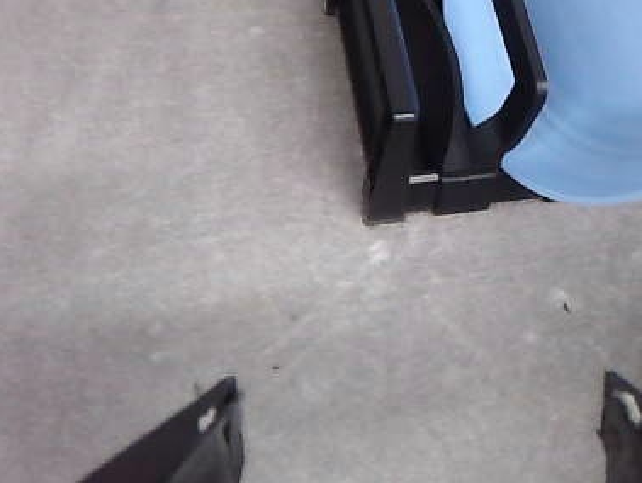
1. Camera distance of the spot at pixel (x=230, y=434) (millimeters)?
115 millimetres
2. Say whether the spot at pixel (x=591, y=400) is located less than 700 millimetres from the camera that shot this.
Yes
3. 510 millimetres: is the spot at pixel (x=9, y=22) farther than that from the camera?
No
